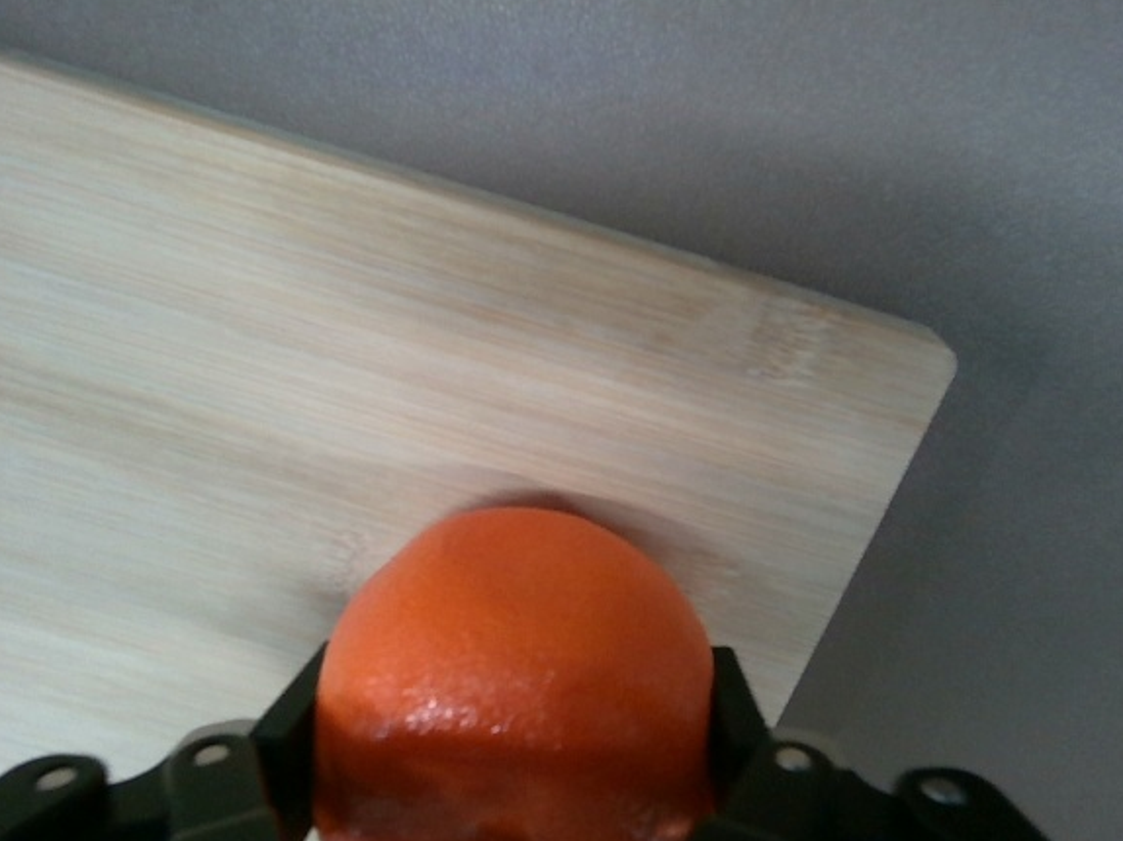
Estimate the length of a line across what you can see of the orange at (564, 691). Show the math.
Physical span ~ 6.5 cm
Endpoints: (317, 691), (709, 691)
Span in the image = 709 - 317 = 392 px
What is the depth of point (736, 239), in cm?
14.5
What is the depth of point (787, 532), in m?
0.15
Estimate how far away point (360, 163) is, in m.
0.14
